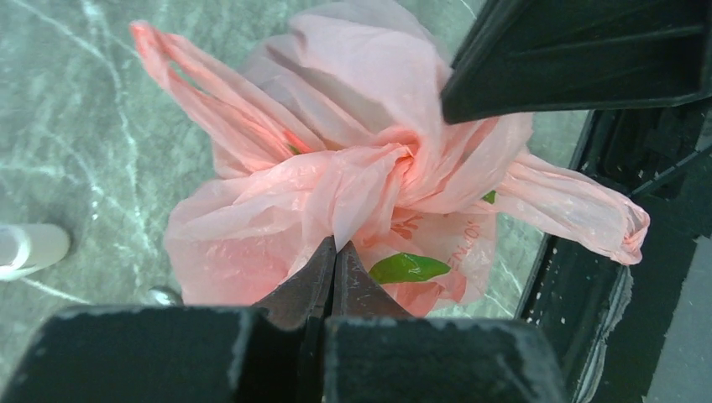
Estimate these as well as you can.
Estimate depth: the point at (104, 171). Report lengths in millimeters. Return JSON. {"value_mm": 302}
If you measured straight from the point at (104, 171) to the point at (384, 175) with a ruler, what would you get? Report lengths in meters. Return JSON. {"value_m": 0.276}
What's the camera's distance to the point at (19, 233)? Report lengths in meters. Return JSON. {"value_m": 0.252}
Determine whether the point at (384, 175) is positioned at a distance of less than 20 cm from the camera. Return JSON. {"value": true}
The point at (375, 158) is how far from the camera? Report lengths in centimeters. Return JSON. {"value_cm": 14.2}
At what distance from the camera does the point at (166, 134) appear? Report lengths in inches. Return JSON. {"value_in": 12.0}
